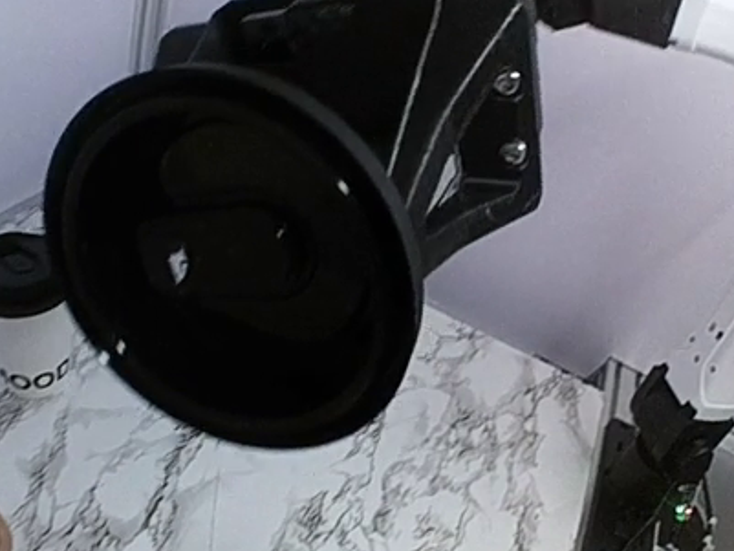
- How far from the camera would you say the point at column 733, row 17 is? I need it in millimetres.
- around 243 millimetres
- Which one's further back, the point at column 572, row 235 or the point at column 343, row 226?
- the point at column 572, row 235
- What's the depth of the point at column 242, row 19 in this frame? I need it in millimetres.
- around 181 millimetres
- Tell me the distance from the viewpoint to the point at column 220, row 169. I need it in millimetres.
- around 126 millimetres
